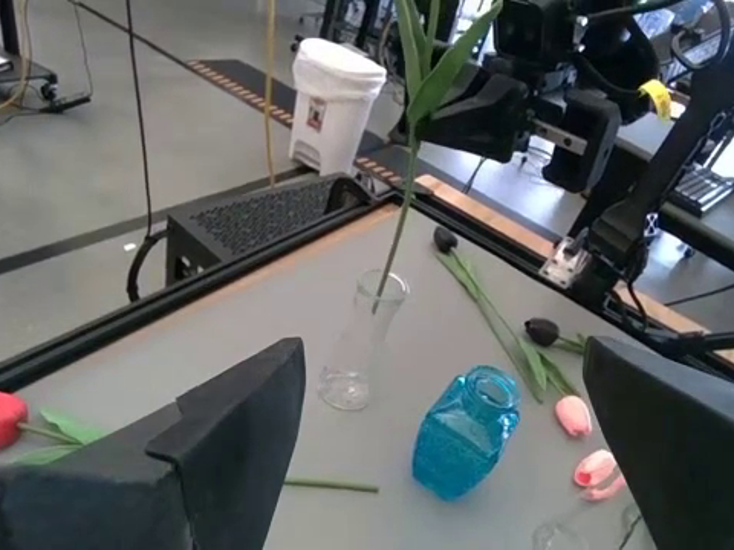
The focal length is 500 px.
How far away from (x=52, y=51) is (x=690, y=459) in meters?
3.708

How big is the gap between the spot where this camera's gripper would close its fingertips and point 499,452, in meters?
0.315

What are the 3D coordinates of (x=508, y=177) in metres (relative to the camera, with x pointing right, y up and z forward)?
(0.991, 0.677, 3.413)

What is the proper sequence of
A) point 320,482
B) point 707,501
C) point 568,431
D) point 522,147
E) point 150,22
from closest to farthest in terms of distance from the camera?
point 707,501 < point 522,147 < point 320,482 < point 568,431 < point 150,22

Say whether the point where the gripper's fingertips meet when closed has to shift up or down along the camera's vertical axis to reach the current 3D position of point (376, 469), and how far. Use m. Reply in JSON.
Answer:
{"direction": "down", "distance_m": 0.158}

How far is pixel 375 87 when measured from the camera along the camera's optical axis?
2.478 m

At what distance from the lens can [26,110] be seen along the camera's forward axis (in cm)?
240.3

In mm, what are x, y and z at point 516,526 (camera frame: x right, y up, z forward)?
(135, -228, 437)

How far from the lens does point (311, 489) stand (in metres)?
0.418

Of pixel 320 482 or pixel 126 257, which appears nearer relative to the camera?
pixel 320 482

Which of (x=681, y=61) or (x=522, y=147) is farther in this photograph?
(x=681, y=61)

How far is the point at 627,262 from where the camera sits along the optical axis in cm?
69.9

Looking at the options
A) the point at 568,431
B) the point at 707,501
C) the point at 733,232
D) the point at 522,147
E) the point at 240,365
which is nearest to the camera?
the point at 707,501

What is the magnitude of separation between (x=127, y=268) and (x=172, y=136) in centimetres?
110.7

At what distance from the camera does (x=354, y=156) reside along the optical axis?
2.788 metres

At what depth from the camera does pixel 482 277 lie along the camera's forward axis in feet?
2.452

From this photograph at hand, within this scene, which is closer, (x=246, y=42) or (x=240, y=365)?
(x=240, y=365)

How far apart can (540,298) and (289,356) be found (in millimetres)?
704

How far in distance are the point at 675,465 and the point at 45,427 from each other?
0.455m

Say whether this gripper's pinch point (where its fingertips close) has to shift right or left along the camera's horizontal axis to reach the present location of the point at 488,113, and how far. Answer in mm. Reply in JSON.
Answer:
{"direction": "right", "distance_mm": 67}

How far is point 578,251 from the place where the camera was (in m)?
0.827

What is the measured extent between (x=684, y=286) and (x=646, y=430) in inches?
122.01

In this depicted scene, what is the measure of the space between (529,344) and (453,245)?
0.683 feet

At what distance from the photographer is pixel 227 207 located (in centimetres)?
122.2

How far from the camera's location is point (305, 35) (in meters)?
4.291

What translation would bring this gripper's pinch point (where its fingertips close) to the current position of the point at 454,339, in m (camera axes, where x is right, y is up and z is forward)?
(0.095, -0.062, 0.513)

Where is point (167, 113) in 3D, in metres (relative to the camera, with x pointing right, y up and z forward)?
(-1.101, 0.893, 2.815)
